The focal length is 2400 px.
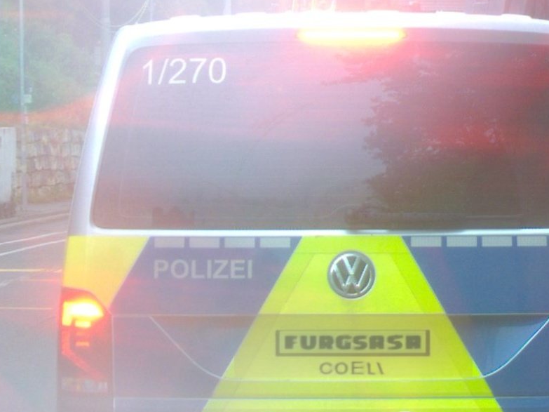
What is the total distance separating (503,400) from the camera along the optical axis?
6.98 metres

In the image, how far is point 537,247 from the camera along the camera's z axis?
6.98 metres

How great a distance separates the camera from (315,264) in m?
6.98

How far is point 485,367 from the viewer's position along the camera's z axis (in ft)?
23.0

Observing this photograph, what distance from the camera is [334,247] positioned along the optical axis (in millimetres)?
6976
